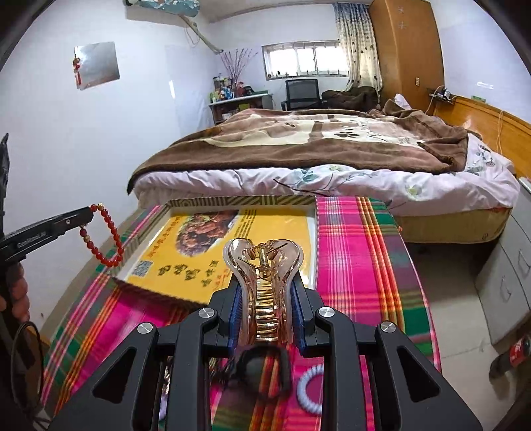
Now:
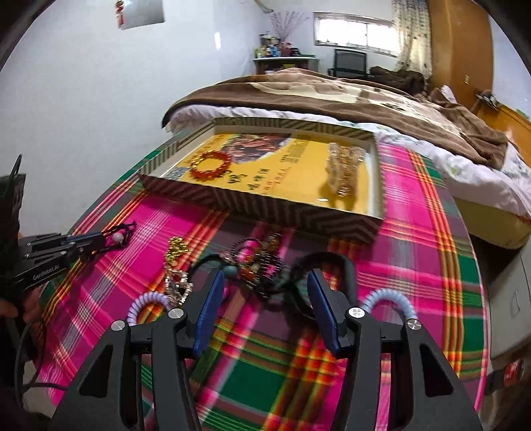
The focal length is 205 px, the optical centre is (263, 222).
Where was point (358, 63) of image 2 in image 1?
[311, 90]
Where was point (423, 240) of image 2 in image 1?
[364, 307]
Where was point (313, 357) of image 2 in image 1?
[265, 419]
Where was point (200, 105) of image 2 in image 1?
[159, 171]
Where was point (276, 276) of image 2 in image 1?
[229, 367]
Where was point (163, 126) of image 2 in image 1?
[128, 193]
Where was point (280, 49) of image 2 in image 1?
[233, 89]
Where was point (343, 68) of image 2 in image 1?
[296, 98]
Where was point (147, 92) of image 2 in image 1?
[111, 154]
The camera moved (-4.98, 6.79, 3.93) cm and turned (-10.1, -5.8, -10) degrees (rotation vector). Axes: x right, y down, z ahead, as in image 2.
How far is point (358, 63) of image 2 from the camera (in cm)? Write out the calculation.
Match in image 1: (311, 90)
Lens distortion: too large to triangulate
Depth by eye ≈ 174.0 cm
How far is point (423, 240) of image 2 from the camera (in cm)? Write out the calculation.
Match in image 1: (364, 307)
Lens distortion: too large to triangulate
Depth by eye ≈ 17.5 cm
